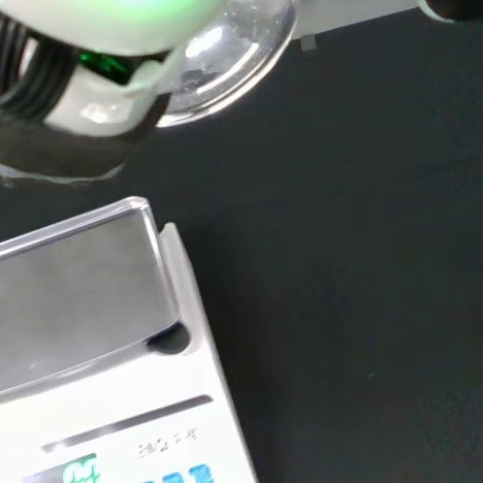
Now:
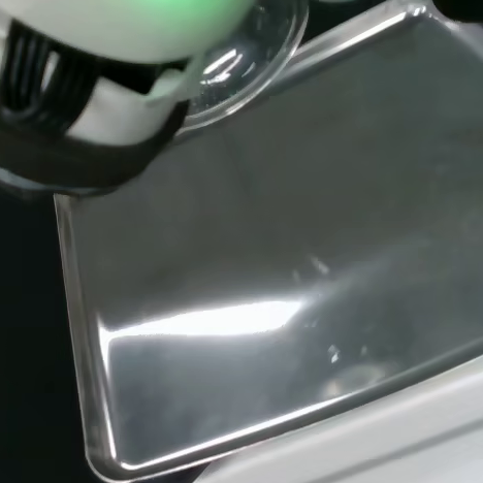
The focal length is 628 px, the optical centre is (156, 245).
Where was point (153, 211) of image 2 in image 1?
out of view
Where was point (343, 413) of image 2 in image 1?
[37, 395]
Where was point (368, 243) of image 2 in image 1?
[72, 319]
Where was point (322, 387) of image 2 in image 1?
[27, 381]
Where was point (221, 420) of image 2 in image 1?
out of view
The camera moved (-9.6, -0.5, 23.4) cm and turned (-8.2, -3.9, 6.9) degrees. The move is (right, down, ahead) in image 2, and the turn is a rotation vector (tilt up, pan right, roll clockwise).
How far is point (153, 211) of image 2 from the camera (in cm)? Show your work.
In image 1: out of view, so can't triangulate
Estimated depth: about 26.5 cm
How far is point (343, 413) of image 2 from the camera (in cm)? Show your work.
In image 1: (37, 395)
Lens distortion: small
Corrected for the turn = (37, 395) rotated by (8.2, 3.9, -6.9) degrees = (96, 312)
Shift in x = 96 - 343 = -247 px
Pixels from centre = 96 - 156 = -60 px
Depth = (focal length * move right - pixels from centre * move ahead) / shift = (628 * (-9.6) - (-60) * 23.4) / (-247) = (-6028.8 - (-1404)) / (-247) = -4624.8 / (-247) = 18.7 cm
